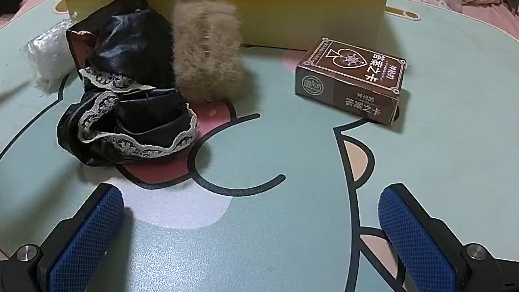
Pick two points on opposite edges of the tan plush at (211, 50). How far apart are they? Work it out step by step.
Real size ≈ 3.3 cm
Endpoints: (173, 53), (239, 48)
Size in the image = sqrt((239 - 173)^2 + (53 - 48)^2) = 66 px
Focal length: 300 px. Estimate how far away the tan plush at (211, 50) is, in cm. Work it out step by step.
Depth = focal length * real size / size in the image = 300 * 3.3 / 66 = 15.0 cm
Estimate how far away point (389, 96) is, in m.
0.14
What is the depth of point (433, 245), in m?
0.07
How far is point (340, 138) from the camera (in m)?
0.14
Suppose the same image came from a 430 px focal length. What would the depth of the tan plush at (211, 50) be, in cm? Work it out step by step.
Depth = focal length * real size / size in the image = 430 * 3.3 / 66 = 21.5 cm
